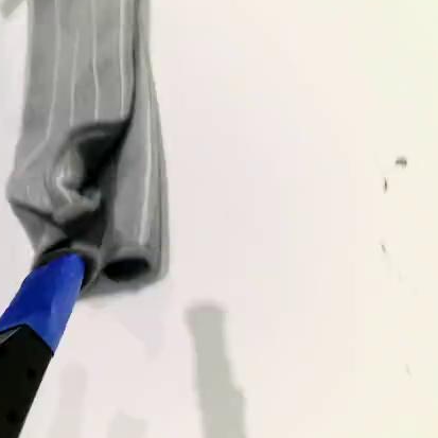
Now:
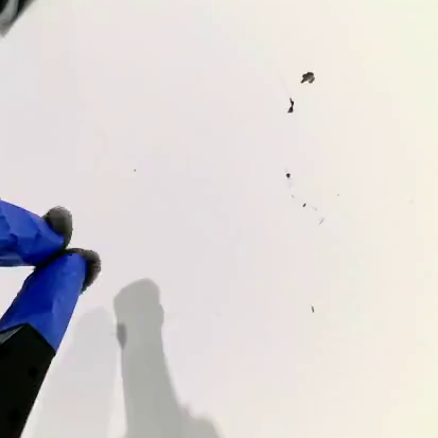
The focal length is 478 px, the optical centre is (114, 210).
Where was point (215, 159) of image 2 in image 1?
[312, 219]
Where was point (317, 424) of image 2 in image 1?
out of view
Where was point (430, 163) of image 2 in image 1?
out of view
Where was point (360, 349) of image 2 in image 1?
out of view
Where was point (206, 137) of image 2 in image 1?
[302, 198]
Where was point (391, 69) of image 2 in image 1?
out of view
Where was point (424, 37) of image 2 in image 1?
out of view
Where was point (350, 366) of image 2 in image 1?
out of view
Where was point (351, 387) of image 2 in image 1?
out of view
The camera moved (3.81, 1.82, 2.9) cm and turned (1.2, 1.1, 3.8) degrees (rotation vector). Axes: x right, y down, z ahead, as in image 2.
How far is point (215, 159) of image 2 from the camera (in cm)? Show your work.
Match in image 1: (312, 219)
Lens distortion: small
Without the rotation = (312, 219) rotated by (-1.2, -1.1, -3.8) degrees = (302, 216)
Shift in x = 302 − 215 = 87 px
Pixels from centre = 302 − 114 = 188 px
Depth = (focal length × move right − pixels from centre × move ahead) / shift = (478 × 3.81 − 188 × 2.9) / 87 = (1821.18 − 545.2) / 87 = 1275.98 / 87 = 14.7 cm
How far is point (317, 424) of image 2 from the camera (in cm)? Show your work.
Match in image 1: out of view, so can't triangulate
Estimated depth ≈ 10.7 cm
